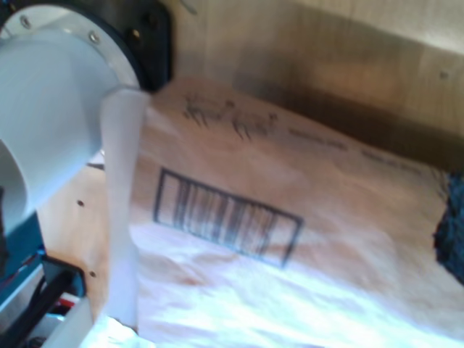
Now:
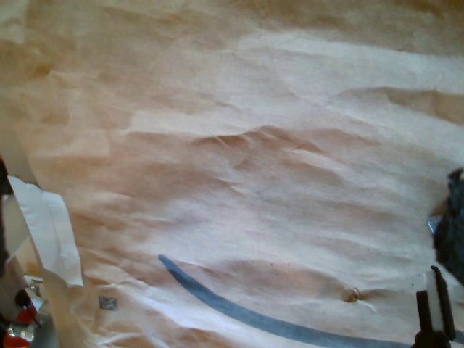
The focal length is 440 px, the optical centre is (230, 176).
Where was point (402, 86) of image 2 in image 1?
out of view
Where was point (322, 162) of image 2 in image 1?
out of view
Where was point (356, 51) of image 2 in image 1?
out of view
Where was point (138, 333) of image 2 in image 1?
out of view
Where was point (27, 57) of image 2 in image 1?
[180, 272]
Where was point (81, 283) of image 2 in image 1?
out of view
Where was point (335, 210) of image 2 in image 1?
out of view
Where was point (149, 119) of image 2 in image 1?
[272, 327]
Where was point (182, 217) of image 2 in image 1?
out of view
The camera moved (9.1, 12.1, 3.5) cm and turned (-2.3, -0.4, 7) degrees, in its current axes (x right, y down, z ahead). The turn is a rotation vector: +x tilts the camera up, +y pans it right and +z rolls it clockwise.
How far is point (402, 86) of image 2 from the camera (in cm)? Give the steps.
Same point in image 1: out of view, so can't triangulate
Depth by eye ≈ 22.3 cm
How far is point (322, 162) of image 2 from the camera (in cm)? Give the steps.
Same point in image 1: out of view, so can't triangulate
Depth by eye ≈ 26.7 cm
